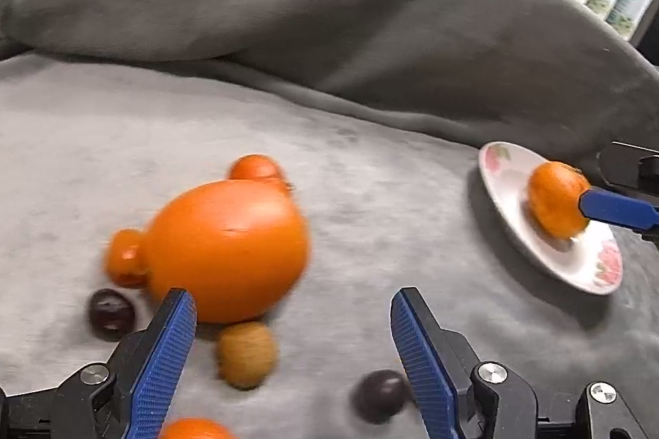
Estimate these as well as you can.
Would the yellowish fruit @ (248, 351) slide through a gap that the large orange @ (230, 242) only barely fits through?
A: yes B: no
Answer: A
Would someone be mistaken to describe the large orange @ (230, 242) as bigger than the yellowish fruit @ (248, 351)?
A: no B: yes
Answer: A
